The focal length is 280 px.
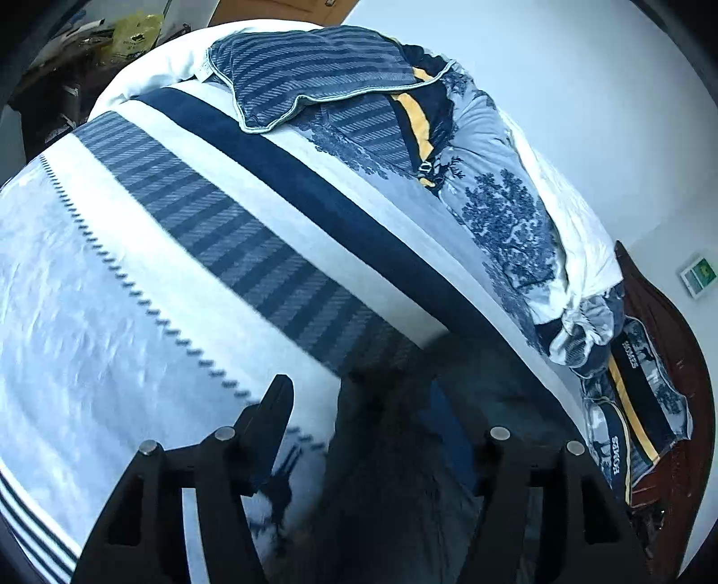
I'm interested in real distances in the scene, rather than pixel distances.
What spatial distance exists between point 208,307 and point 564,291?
0.782m

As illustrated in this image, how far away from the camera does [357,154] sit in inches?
21.95

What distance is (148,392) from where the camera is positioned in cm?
18.6

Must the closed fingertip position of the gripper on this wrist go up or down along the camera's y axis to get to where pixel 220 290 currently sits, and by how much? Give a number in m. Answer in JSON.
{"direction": "up", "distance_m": 0.055}

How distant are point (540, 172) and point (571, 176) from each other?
90.8 centimetres

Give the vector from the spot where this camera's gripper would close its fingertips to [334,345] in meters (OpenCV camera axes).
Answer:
(-0.028, 0.006, 0.185)

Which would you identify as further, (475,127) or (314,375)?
(475,127)

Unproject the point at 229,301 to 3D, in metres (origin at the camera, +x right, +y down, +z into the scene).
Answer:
(-0.138, -0.008, 0.271)

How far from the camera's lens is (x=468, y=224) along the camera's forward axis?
61.6 centimetres

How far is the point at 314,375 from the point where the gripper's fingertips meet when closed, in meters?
0.166

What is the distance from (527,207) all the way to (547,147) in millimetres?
998

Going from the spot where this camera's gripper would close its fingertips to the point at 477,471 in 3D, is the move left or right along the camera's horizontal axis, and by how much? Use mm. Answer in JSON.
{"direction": "right", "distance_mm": 34}

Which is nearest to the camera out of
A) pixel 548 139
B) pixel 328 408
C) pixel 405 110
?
pixel 328 408

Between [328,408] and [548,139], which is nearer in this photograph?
[328,408]

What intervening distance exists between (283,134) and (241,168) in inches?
6.53

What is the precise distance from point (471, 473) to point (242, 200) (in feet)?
1.290

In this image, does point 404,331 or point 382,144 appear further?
point 382,144

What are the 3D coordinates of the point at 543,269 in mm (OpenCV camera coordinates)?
(469, -102, 585)

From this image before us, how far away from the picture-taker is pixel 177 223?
27.2 cm

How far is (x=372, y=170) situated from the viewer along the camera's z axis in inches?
21.80

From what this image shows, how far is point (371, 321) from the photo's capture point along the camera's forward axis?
36.0cm

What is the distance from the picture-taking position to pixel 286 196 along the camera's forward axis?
15.24 inches

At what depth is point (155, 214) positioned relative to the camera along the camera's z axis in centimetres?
25.9

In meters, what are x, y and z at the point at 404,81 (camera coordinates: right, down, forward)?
(0.106, -0.540, 0.482)

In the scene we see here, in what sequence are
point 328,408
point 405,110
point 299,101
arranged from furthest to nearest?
1. point 405,110
2. point 299,101
3. point 328,408

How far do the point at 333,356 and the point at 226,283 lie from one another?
14.6cm

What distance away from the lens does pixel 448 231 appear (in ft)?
1.988
